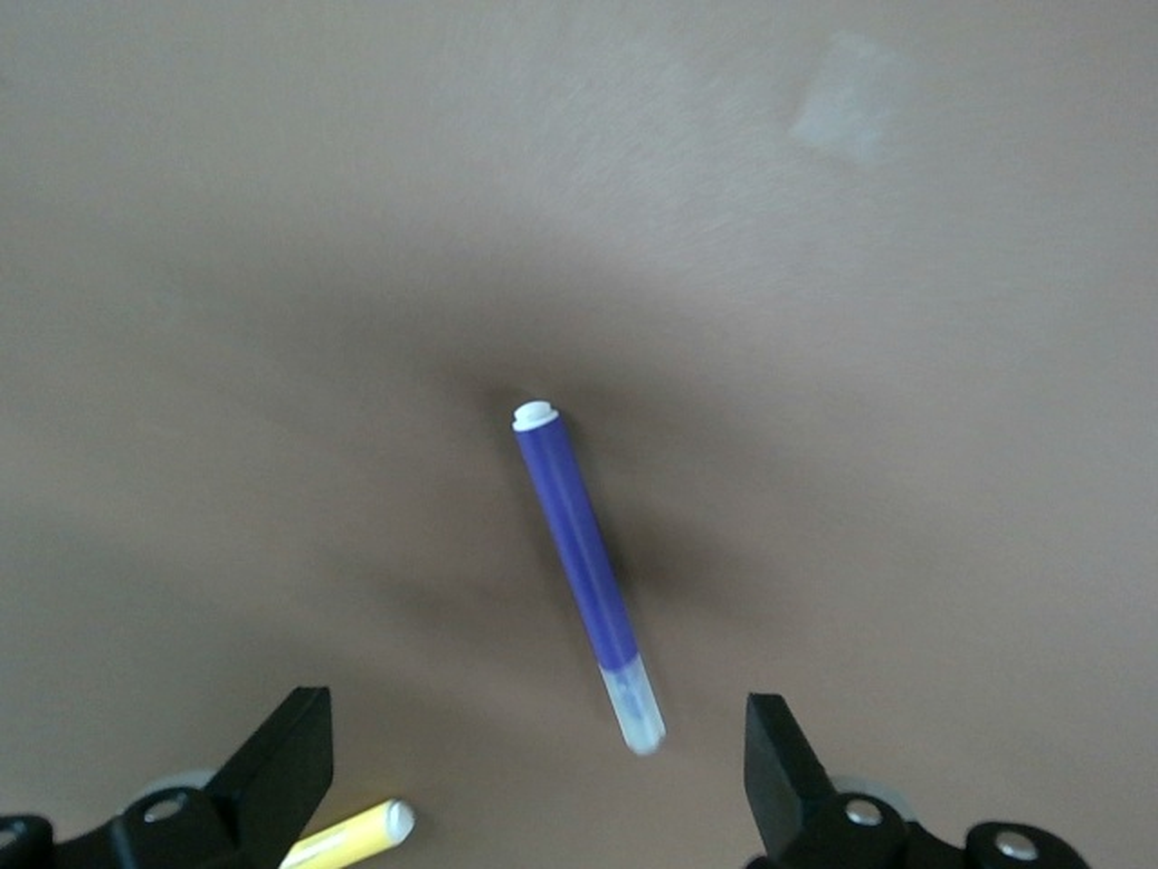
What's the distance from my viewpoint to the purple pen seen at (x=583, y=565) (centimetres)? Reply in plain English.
The purple pen seen at (x=583, y=565) has a depth from the camera of 23cm.
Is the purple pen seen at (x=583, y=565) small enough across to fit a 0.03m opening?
yes
